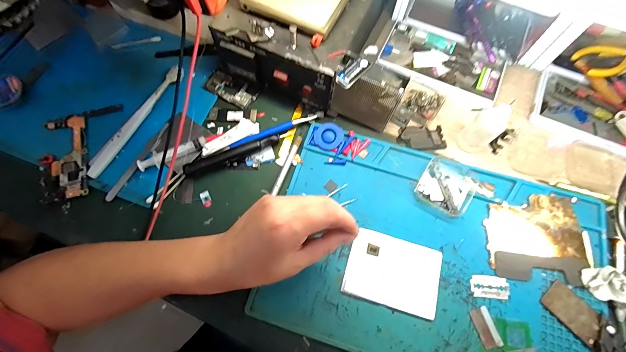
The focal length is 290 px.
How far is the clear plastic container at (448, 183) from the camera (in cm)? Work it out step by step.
Edge pixels: (421, 174), (470, 202)
Real size ≈ 6.9 cm
Size in the image = √((470 - 421)² + (202 - 174)²) = 56 px
Distance = focal length × real size / size in the image = 290 × 6.9 / 56 = 35.7 cm
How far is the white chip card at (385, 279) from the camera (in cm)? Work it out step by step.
Edge pixels: (348, 258), (439, 286)
Real size ≈ 10.8 cm
Size in the image = √((439 - 348)² + (286 - 258)²) = 95 px
Distance = focal length × real size / size in the image = 290 × 10.8 / 95 = 33.0 cm
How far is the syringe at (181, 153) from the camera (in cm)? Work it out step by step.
Edge pixels: (137, 166), (207, 142)
Real size ≈ 9.3 cm
Size in the image = √((207 - 137)² + (166 - 142)²) = 74 px
Distance = focal length × real size / size in the image = 290 × 9.3 / 74 = 36.4 cm
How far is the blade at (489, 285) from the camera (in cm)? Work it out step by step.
Edge pixels: (469, 285), (509, 289)
Real size ≈ 4.5 cm
Size in the image = √((509 - 469)² + (289 - 285)²) = 40 px
Distance = focal length × real size / size in the image = 290 × 4.5 / 40 = 32.6 cm
